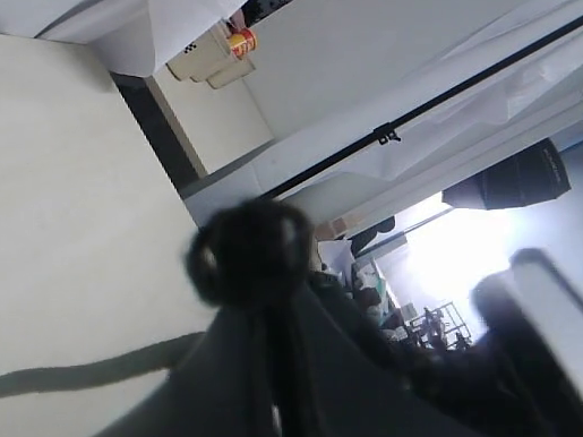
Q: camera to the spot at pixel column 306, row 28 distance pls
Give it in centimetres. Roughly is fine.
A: It's roughly 282 cm from the lens.
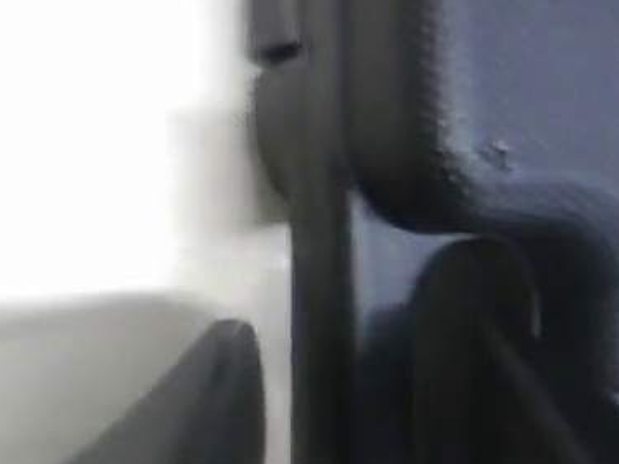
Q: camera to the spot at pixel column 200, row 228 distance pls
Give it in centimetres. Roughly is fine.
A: It's roughly 15 cm from the lens.
